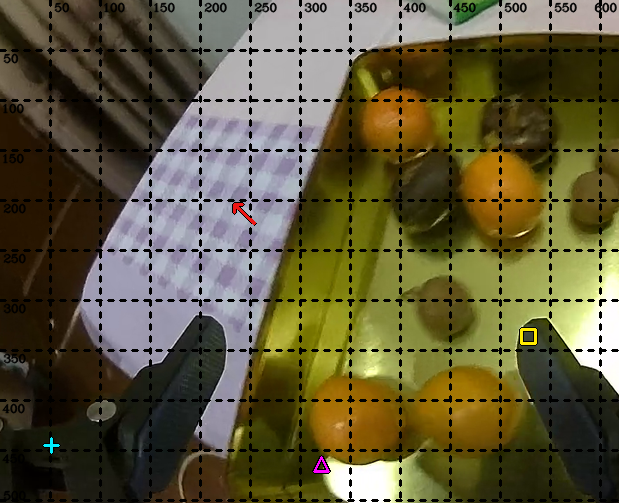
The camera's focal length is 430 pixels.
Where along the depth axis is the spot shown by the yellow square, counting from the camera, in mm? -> 99
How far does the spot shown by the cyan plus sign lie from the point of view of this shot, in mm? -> 71
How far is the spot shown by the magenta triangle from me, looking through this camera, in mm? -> 188
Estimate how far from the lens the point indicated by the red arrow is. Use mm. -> 289
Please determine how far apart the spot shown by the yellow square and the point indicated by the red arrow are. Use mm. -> 224
